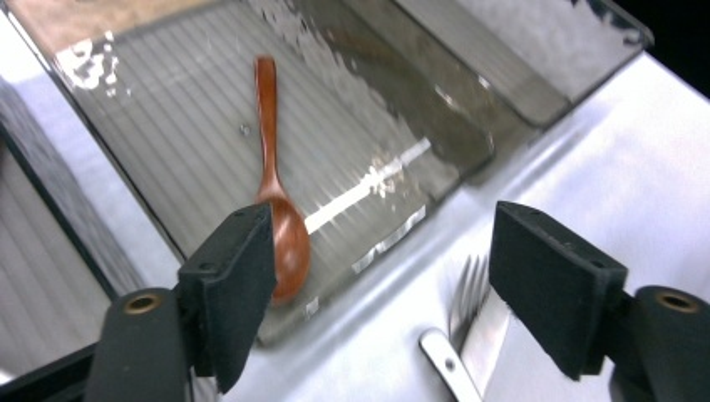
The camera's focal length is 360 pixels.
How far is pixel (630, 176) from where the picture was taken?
Around 11.8 inches.

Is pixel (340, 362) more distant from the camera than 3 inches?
Yes.

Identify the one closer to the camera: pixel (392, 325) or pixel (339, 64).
Pixel (392, 325).

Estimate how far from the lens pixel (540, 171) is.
Around 11.2 inches.

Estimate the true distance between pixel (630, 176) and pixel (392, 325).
Around 9.5 inches.

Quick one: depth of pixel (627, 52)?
Around 10.6 inches.

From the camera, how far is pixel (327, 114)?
Around 10.8 inches.

